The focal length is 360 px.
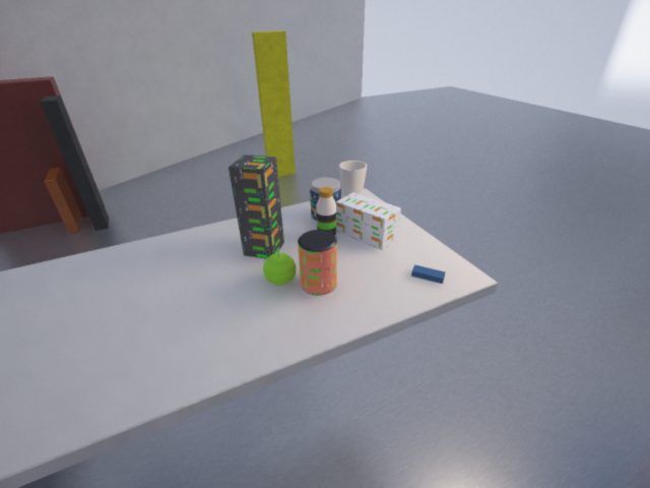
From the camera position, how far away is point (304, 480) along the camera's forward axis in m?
1.050

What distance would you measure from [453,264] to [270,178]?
16.88 inches

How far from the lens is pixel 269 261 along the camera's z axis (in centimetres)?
69.6

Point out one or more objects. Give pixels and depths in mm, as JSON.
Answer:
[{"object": "bottle", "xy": [326, 210], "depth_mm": 798}, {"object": "cup", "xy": [352, 177], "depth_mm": 971}, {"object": "can", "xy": [318, 261], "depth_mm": 646}, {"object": "box", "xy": [368, 220], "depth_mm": 809}]

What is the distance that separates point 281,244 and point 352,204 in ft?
0.625

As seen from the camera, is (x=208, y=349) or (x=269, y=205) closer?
(x=208, y=349)

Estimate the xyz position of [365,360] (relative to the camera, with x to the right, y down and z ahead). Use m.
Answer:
(0.158, 0.458, 1.405)

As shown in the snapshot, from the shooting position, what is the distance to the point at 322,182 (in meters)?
0.908

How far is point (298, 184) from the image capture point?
9.306 feet

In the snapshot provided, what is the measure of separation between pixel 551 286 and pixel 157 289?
178.9cm

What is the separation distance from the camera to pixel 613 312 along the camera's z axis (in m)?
1.599

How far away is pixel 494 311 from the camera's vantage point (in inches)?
63.68

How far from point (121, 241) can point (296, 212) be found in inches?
65.51

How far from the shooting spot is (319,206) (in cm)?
80.2

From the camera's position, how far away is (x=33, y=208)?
2.284m

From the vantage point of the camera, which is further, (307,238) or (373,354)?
(373,354)

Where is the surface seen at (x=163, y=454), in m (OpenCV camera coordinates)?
(-0.507, 0.660, 1.118)

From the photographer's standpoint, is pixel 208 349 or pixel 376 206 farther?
pixel 376 206
